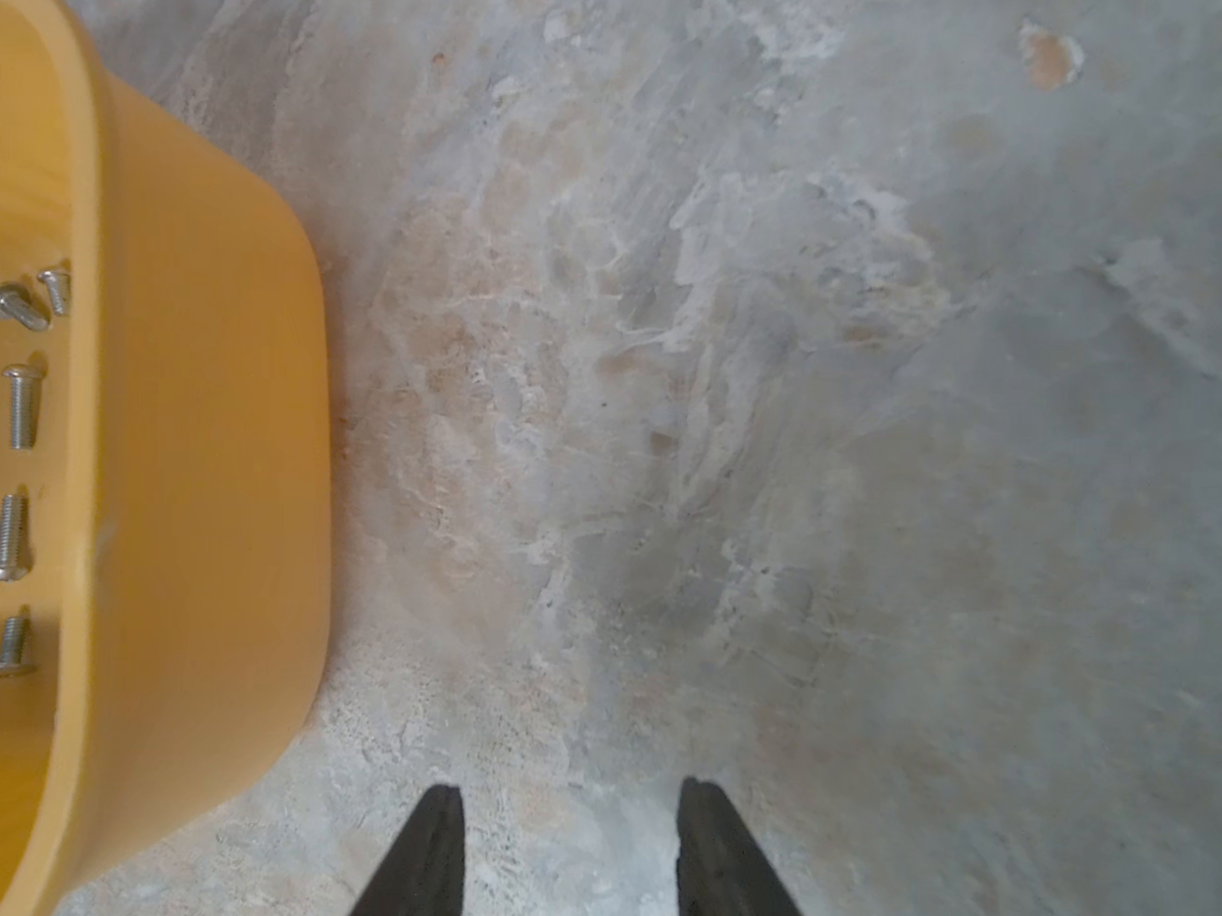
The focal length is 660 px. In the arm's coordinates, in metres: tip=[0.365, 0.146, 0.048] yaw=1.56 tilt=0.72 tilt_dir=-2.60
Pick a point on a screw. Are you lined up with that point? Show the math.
Screw: pixel (6, 301)
Where the gripper would land if lowered vertically: (648, 743)
Offset right in the image ≈ -0.200 m
Offset up in the image ≈ 0.102 m
Image right, in the arm's axes = (cos(yaw), sin(yaw)) = (cos(1.56), sin(1.56)) = (0.011, 1.000)
Image up, in the arm's axes = (-sin(yaw), cos(yaw)) = (-1.000, 0.011)
Move = offset right × image right + offset up × image up = -0.200 × (0.011, 1.000) + 0.102 × (-1.000, 0.011) = (-0.104, -0.199) m
New position = tip + move = (0.365, 0.146) + (-0.104, -0.199) = (0.261, -0.053) m
Length of the move = √((-0.104)² + (-0.199)²) = 0.225 m
Lined up (within 0.02 m)? 0.225 ≥ 0.02, so no
